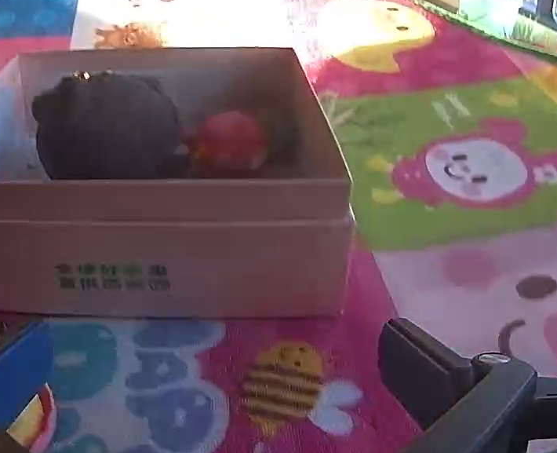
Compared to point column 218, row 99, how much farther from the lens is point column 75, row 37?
8.5 centimeters
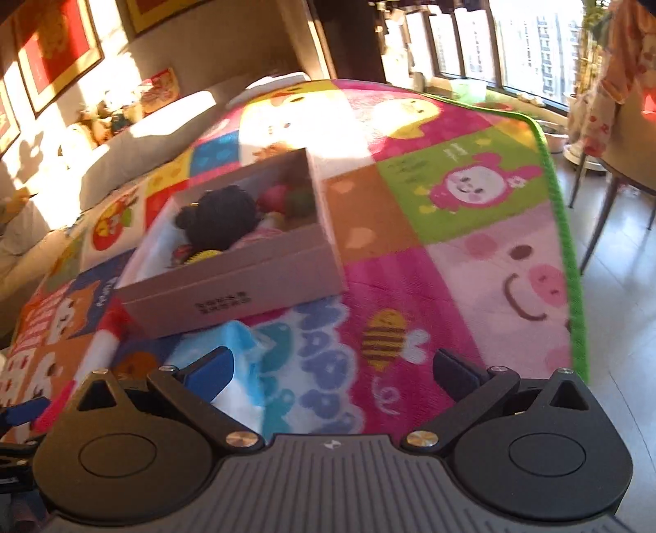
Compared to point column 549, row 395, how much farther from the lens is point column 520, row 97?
171.8 centimeters
